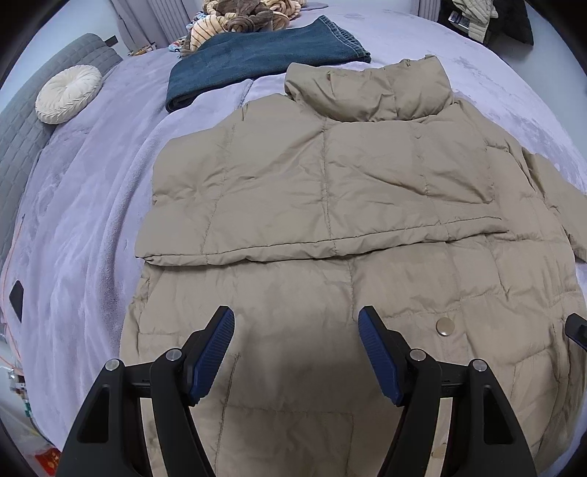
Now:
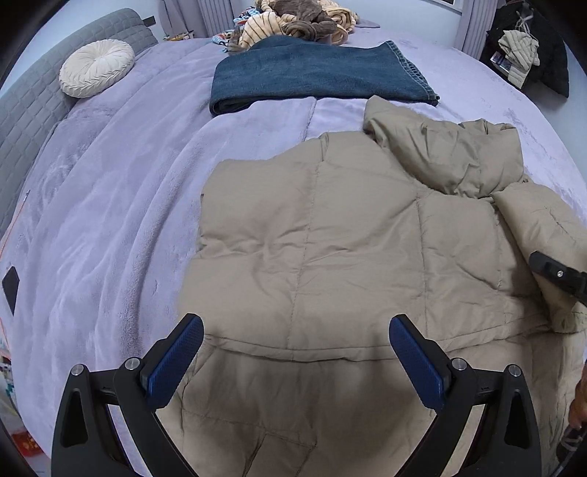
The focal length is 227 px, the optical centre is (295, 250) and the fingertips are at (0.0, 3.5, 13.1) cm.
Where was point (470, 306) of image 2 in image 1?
[384, 205]
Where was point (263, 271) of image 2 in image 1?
[192, 206]
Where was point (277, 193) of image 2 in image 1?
[203, 151]
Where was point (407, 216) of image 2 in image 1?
[311, 144]
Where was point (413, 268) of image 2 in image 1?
[311, 179]
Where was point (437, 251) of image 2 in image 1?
[338, 164]
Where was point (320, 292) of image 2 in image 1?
[229, 210]
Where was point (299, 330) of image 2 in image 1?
[211, 239]
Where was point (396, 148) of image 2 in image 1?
[307, 98]
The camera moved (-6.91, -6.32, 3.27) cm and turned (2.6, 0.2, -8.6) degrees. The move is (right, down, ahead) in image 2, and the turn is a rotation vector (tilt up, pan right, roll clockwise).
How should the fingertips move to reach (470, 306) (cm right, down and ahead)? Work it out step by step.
Match in image 1: (384, 205)
Lens distortion: too large to triangulate
Depth: about 14.2 cm
Right of the camera: about 14.5 cm
Down from the camera: about 4.6 cm
From the fingertips = (right, down, depth) - fingertips = (14.5, 4.6, 14.2) - (0.0, 3.5, 13.1) = (14.5, 1.1, 1.1) cm
Between the fingers? no
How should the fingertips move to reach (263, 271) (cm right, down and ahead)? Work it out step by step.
Match in image 1: (192, 206)
Lens distortion: too large to triangulate
Depth: about 16.6 cm
Right of the camera = (x - centre x) * depth / focal length = (263 - 295) * 16.6 / 227 = -2.3 cm
Down from the camera = (y - centre y) * depth / focal length = (271 - 250) * 16.6 / 227 = 1.5 cm
From the fingertips = (right, down, depth) - fingertips = (-2.3, 1.5, 16.6) - (0.0, 3.5, 13.1) = (-2.3, -2.0, 3.5) cm
Between the fingers? no
